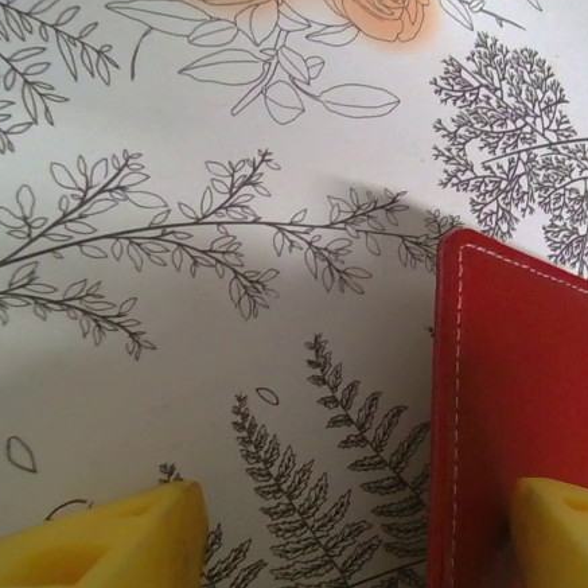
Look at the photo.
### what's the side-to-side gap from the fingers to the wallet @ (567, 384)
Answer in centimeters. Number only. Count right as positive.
4.7

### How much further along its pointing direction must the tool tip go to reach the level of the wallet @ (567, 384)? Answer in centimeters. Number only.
2.9

